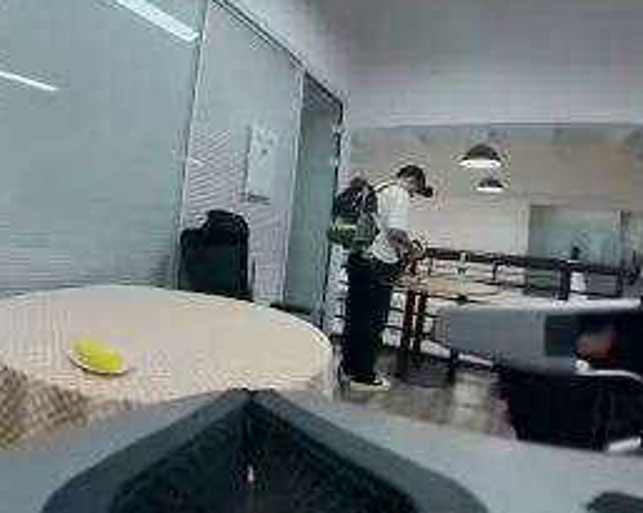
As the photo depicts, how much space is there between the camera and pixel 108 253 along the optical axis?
1.439 meters

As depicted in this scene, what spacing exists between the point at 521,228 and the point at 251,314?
397.7 cm

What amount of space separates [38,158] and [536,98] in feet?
11.745

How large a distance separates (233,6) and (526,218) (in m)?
3.869

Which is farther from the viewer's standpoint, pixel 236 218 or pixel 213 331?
pixel 236 218

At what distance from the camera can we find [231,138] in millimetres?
2061

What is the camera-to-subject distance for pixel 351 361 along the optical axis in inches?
104.61

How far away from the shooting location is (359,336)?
261.7 cm

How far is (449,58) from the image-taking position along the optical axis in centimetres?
323.4

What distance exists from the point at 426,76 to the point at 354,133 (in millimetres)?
879

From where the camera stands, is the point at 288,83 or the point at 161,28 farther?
the point at 288,83

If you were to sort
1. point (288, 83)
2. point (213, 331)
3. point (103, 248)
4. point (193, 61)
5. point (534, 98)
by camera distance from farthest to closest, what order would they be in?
point (534, 98) > point (288, 83) > point (193, 61) > point (103, 248) > point (213, 331)

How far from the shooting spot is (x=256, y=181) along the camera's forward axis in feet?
7.645

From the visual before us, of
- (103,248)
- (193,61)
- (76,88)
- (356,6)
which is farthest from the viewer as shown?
(356,6)

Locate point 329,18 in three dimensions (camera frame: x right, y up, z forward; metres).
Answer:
(0.143, 2.117, 3.032)

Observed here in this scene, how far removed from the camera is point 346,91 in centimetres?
348.7

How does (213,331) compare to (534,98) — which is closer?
(213,331)

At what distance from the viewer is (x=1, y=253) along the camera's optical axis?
1.015 m

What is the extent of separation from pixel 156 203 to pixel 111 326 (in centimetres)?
90.7

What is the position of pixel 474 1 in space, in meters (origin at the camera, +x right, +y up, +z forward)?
(1.533, 2.307, 3.065)

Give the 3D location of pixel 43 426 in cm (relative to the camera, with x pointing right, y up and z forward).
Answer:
(-45.8, -31.3, 52.0)

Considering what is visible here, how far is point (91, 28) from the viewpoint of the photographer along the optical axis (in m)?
1.158

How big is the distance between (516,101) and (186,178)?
284.8 cm
